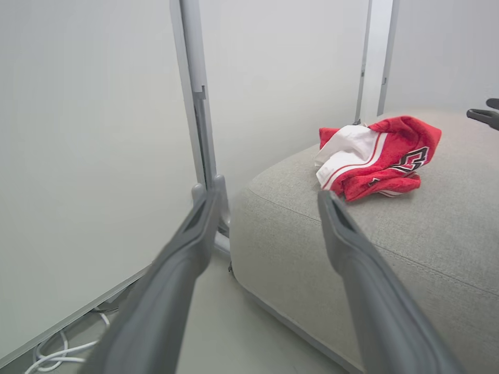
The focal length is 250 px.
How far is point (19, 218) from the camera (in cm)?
42.9
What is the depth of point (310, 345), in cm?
55.1
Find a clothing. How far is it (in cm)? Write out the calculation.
Pixel: (370, 157)
Opposite edges: (319, 167), (434, 150)
Apparent size = sqrt((434 - 319)^2 + (167 - 150)^2) = 116 px
True size: about 17.3 cm
Distance = focal length * true size / apparent size = 250 * 17.3 / 116 = 37.3 cm
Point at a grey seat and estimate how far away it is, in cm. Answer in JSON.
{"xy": [478, 238], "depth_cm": 31.4}
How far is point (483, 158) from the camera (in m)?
0.503
